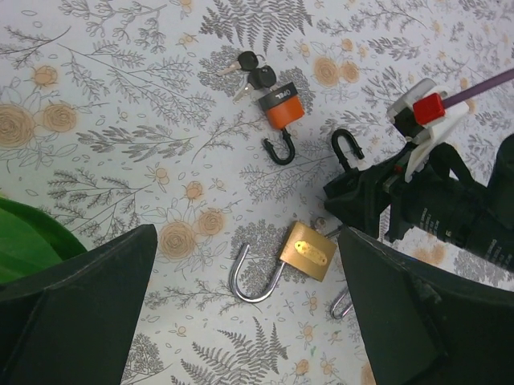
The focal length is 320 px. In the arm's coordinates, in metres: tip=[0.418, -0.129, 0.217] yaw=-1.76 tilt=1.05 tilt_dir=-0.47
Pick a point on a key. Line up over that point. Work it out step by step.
Key: pixel (246, 62)
Going straight down, the gripper lands at: (169, 230)
Offset right in the image ≈ 0.079 m
Offset up in the image ≈ 0.194 m
Image right, in the arm's axes = (cos(yaw), sin(yaw)) = (cos(-1.76), sin(-1.76)) = (-0.188, -0.982)
Image up, in the arm's axes = (-sin(yaw), cos(yaw)) = (0.982, -0.188)
Move = offset right · image right + offset up · image up = 0.079 · (-0.188, -0.982) + 0.194 · (0.982, -0.188) = (0.176, -0.114) m
Target = tip + move = (0.418, -0.129) + (0.176, -0.114) = (0.594, -0.243) m
Distance to move = √(0.176² + (-0.114)²) = 0.210 m
Already lined up (within 0.02 m)? 0.210 ≥ 0.02, so no
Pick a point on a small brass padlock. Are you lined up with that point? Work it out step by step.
Small brass padlock: pixel (307, 250)
Going straight down, the gripper lands at: (169, 230)
Offset right in the image ≈ 0.158 m
Offset up in the image ≈ -0.023 m
Image right, in the arm's axes = (cos(yaw), sin(yaw)) = (cos(-1.76), sin(-1.76)) = (-0.188, -0.982)
Image up, in the arm's axes = (-sin(yaw), cos(yaw)) = (0.982, -0.188)
Move = offset right · image right + offset up · image up = 0.158 · (-0.188, -0.982) + (-0.023) · (0.982, -0.188) = (-0.052, -0.151) m
Target = tip + move = (0.418, -0.129) + (-0.052, -0.151) = (0.366, -0.280) m
Distance to move = √((-0.052)² + (-0.151)²) = 0.160 m
Lined up (within 0.02 m)? 0.160 ≥ 0.02, so no
